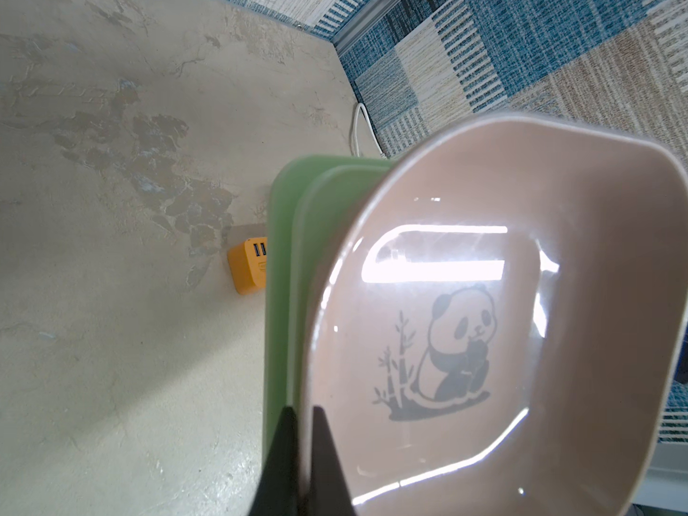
1. Please tell me the depth of the surface at <426, 435> as seen from the camera. I need it in centimetres.
13.7 centimeters.
2. Tell me by how much the surface at <435, 48> is farther from the camera than the surface at <664, 296>. I need it in centimetres.
53.4 centimeters.
3. how far away is the surface at <206, 487> from the camera in this shot
I need it in centimetres.
24.4 centimeters.
